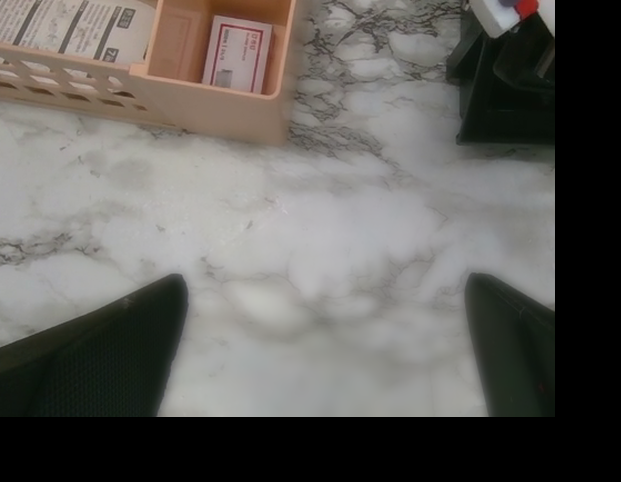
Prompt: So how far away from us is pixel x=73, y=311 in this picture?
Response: 12.3 inches, roughly.

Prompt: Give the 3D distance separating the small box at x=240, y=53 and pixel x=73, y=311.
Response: It comes to 7.4 inches.

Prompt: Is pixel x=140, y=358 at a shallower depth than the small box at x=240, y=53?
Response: Yes.

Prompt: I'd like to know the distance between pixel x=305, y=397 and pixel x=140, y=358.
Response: Approximately 7.9 inches.

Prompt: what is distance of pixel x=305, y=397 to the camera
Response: Estimated at 11.7 inches.

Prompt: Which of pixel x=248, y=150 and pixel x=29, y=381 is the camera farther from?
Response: Pixel x=248, y=150 is farther.

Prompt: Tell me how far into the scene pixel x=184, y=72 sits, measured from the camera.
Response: The depth is 11.3 inches.

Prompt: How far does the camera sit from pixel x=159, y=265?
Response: Its depth is about 12.3 inches.

